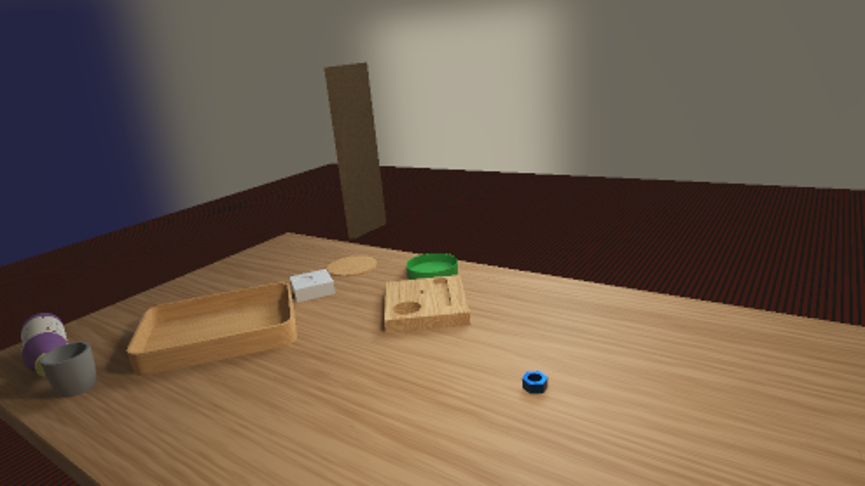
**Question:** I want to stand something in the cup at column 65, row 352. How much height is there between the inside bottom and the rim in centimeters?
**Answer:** 5

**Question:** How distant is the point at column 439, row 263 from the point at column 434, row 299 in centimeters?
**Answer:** 19

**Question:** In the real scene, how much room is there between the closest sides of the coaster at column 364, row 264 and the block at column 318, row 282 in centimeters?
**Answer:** 2

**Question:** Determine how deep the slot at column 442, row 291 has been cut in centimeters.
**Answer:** 1

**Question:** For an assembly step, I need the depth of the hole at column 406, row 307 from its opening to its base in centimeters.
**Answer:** 2

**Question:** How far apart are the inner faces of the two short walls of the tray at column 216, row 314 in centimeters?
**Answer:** 22

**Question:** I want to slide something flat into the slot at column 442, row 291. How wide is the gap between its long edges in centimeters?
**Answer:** 2

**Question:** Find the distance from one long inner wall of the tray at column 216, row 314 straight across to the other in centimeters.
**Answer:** 16

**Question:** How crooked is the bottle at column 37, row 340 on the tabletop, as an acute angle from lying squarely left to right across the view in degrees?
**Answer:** 52

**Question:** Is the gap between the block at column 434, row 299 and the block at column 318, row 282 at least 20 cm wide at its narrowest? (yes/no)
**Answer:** No

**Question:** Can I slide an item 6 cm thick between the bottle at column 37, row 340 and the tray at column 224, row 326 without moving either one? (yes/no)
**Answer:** Yes

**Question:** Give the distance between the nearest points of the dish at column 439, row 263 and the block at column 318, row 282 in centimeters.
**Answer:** 13

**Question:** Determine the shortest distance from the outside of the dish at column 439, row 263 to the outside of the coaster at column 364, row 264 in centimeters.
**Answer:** 8

